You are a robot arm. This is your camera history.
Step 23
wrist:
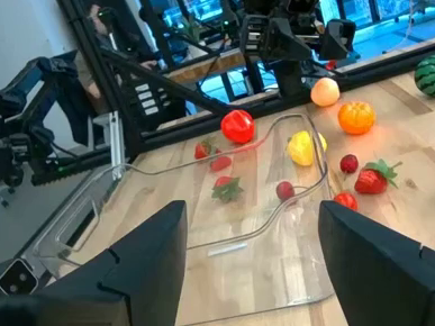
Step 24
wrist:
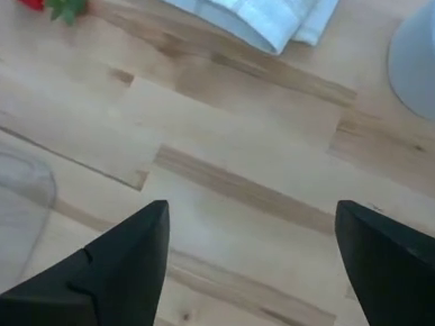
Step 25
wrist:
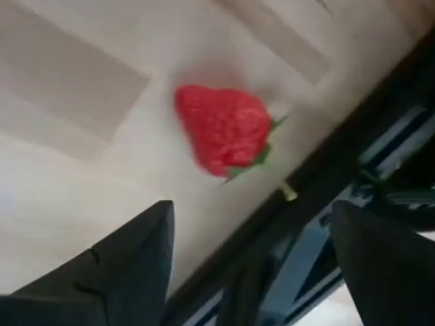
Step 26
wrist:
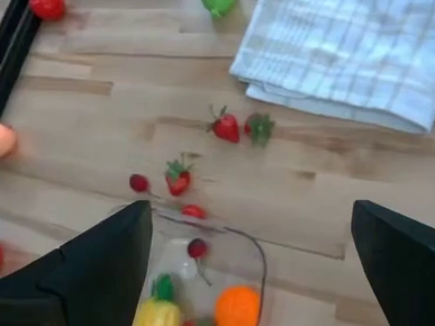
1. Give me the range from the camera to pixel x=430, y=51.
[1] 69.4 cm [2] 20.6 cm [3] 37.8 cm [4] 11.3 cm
[3]
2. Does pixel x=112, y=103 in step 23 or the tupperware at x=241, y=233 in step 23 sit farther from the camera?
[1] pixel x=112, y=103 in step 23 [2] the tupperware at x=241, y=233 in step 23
[1]
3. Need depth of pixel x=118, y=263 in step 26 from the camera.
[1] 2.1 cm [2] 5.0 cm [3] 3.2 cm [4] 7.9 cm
[4]
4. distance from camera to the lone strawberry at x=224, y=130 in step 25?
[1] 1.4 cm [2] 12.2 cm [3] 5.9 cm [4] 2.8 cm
[2]
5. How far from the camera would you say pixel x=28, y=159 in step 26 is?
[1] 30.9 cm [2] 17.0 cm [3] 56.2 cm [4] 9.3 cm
[3]
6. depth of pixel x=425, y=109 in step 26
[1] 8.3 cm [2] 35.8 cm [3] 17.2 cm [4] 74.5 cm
[2]
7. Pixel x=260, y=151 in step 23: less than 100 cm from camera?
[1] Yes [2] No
[1]
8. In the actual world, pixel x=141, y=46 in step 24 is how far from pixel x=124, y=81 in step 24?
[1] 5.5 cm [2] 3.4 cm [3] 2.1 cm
[2]
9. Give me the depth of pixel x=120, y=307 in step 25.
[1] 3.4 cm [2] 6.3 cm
[2]
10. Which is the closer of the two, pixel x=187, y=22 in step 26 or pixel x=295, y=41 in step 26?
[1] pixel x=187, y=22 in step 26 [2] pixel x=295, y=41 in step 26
[2]
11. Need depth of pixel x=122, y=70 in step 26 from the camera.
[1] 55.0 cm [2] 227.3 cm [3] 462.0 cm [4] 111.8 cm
[1]
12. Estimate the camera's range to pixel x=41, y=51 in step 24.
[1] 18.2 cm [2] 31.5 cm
[2]
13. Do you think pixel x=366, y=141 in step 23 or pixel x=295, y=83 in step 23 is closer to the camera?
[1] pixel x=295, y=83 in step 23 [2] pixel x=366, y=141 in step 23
[2]
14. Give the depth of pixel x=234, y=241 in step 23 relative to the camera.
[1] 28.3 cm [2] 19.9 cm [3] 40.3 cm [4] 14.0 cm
[3]
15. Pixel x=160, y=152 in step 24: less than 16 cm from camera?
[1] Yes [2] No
[2]
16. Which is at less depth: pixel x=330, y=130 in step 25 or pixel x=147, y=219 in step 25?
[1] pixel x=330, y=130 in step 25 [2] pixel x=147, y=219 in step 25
[2]
